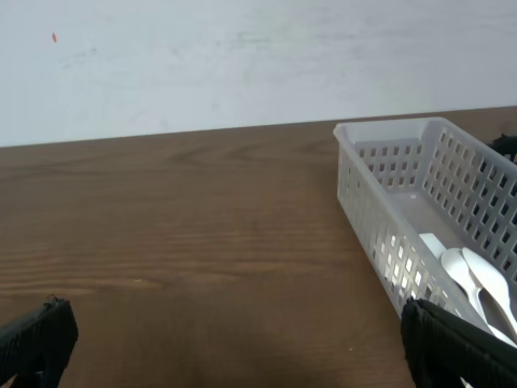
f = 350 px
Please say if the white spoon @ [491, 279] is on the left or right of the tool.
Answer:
right
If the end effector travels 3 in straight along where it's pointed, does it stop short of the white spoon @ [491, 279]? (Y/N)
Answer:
Y
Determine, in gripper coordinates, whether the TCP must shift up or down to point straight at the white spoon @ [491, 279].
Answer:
down
